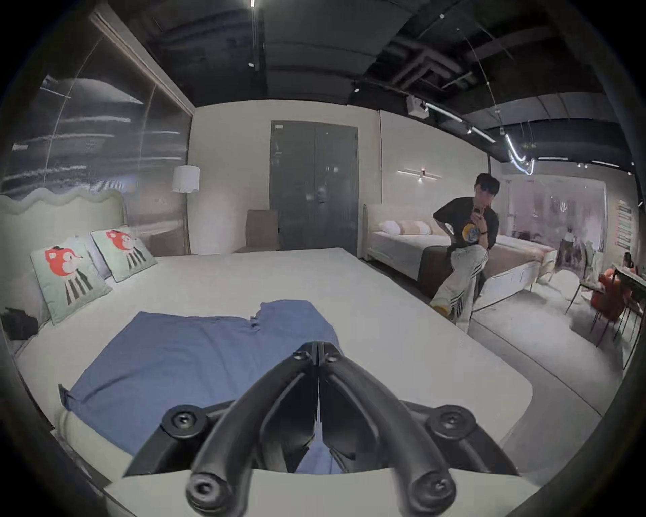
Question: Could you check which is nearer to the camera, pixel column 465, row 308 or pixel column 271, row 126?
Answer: pixel column 465, row 308

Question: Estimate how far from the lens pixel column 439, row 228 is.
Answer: 9.5 feet

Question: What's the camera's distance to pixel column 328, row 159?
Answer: 9.2 feet

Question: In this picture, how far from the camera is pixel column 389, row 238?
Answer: 8.1 feet

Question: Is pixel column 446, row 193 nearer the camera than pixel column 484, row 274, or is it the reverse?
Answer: pixel column 484, row 274

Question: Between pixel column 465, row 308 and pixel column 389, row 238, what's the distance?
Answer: 5.1 feet

